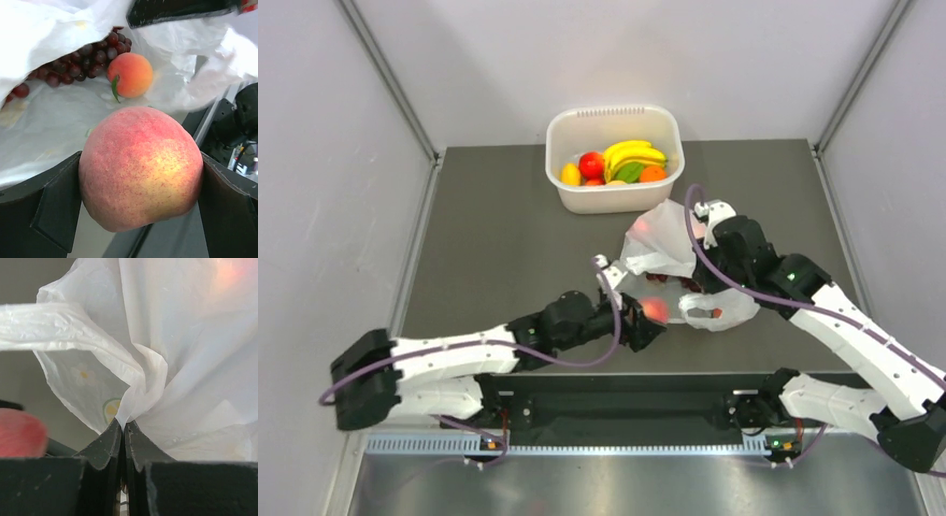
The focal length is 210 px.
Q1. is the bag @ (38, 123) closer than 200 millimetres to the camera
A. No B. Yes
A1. A

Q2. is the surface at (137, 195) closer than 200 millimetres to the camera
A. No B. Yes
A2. B

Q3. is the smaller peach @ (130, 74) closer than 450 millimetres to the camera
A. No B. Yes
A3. B

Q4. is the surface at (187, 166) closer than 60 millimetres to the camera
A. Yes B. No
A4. B

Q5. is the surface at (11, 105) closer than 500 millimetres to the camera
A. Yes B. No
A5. A

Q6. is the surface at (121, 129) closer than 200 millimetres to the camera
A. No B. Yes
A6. B

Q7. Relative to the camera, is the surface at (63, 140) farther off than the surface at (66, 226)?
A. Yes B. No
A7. A

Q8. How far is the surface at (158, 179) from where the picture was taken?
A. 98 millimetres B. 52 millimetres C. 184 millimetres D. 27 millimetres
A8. A

